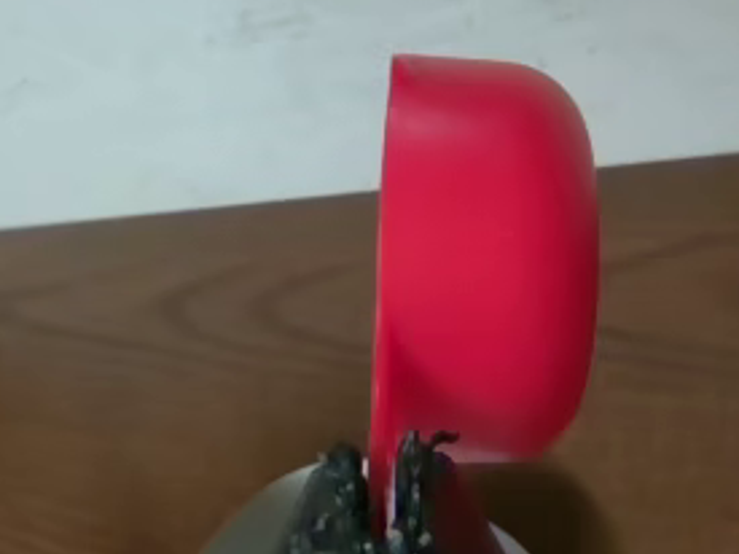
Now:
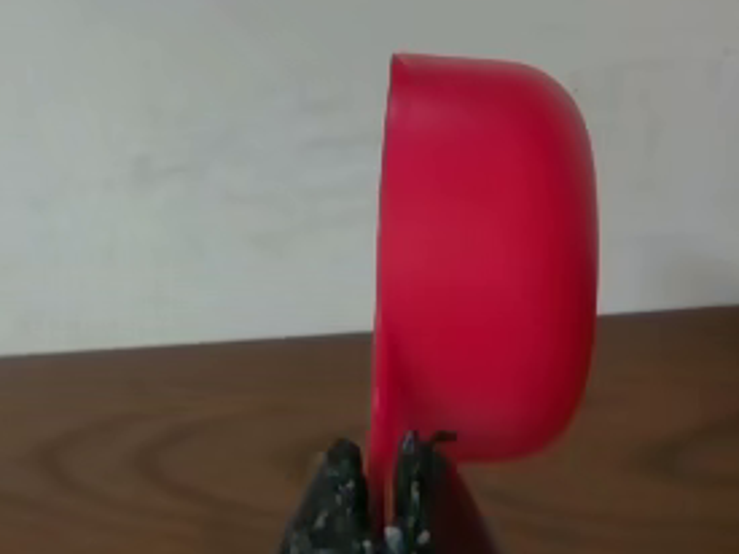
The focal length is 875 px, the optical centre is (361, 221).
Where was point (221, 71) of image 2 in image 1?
out of view
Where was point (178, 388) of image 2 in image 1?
[291, 240]
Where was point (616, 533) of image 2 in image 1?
[737, 365]
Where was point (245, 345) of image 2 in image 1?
[354, 197]
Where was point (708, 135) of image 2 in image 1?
out of view
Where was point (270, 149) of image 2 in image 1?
out of view
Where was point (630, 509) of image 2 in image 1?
out of view
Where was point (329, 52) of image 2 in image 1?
out of view
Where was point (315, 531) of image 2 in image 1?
on the gripper
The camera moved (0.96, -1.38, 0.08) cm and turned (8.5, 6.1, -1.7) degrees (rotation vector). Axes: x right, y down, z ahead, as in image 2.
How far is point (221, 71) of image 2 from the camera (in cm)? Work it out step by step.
Same point in image 1: out of view, so can't triangulate
Estimated depth ≈ 49.9 cm
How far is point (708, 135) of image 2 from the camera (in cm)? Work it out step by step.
Same point in image 1: out of view, so can't triangulate
Estimated depth ≈ 43.8 cm
